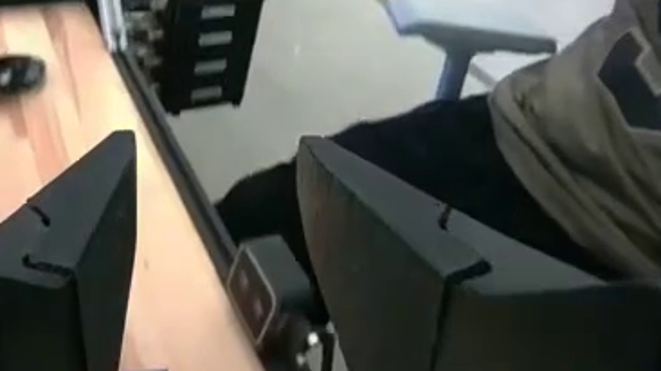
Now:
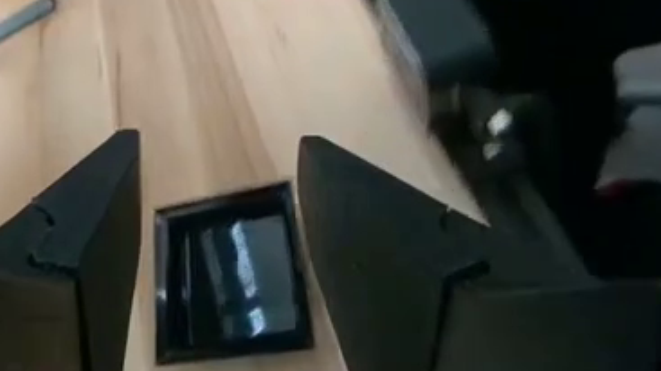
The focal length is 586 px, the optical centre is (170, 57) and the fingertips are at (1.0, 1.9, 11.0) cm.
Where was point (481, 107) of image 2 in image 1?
[300, 330]
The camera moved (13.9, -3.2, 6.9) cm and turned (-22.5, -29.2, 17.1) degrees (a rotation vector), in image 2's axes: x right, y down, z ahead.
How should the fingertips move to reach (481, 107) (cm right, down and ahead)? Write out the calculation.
In image 1: (300, 330)
Lens distortion: small
Without the rotation = (300, 330) rotated by (22.5, 29.2, -17.1) degrees = (720, 13)
Shift in x = 720 - 481 = 239 px
Pixels from centre = 720 - 170 = 550 px
Depth = (focal length × move right - pixels from centre × move ahead) / shift = (586 × 13.9 - 550 × 6.9) / 239 = (8145.4 - 3795) / 239 = 4350.4 / 239 = 18.2 cm
Right of the camera = (x - centre x) × depth / focal length = (481 - 170) × 18.2 / 586 = 9.7 cm
Down from the camera = (y - centre y) × depth / focal length = (107 - 57) × 18.2 / 586 = 1.6 cm
Offset = (right, down, depth) - fingertips = (9.7, 1.6, 18.2) - (1.0, 1.9, 11.0) = (8.7, -0.3, 7.2) cm
Is that point where the fingertips would close? no
